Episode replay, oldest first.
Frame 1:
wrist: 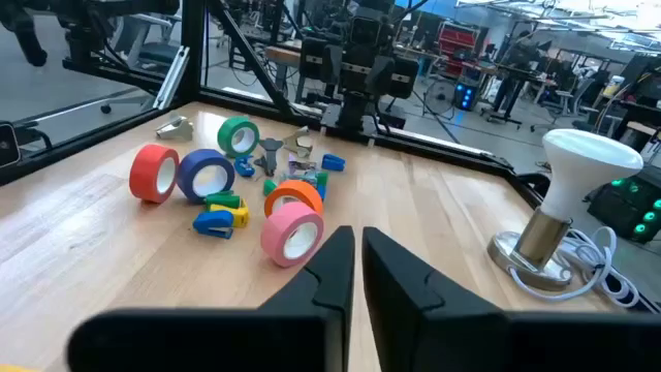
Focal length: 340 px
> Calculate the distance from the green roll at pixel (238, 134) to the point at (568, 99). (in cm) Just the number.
490.6
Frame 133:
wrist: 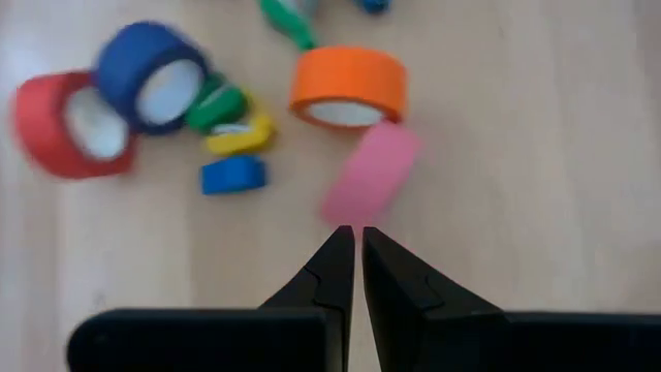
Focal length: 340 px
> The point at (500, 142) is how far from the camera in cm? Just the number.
20.3
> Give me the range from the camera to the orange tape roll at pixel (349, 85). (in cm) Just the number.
15.6
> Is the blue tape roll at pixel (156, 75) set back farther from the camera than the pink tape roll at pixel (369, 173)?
Yes
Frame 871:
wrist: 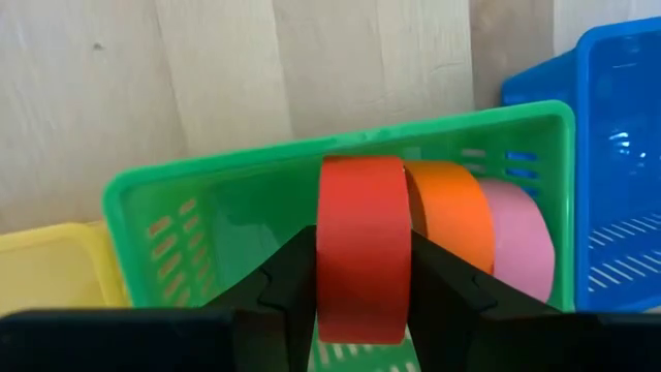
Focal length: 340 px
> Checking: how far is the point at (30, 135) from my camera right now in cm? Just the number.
14.4
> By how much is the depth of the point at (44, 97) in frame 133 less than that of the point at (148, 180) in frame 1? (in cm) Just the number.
17.5
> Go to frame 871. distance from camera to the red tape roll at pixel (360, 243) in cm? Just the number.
8.6
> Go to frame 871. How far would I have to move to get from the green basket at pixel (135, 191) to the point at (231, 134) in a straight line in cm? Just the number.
7.0
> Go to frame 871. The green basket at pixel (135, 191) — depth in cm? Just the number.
9.6
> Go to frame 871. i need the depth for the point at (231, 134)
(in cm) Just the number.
16.0
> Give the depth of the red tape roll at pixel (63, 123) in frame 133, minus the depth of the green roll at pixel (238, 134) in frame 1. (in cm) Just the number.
-33.9
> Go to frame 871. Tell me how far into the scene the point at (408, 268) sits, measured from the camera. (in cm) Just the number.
8.6
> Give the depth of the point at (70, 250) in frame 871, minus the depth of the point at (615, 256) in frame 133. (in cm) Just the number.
-4.4
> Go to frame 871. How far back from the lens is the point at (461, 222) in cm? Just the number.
11.5
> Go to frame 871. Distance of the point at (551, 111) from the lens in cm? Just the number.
11.5
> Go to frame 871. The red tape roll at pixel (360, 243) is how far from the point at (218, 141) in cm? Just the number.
10.2
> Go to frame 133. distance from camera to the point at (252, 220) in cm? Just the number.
21.9
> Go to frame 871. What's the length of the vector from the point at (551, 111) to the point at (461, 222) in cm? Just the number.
4.9
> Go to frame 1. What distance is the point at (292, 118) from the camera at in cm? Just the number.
75.0
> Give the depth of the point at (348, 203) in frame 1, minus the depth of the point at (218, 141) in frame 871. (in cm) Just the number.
32.7
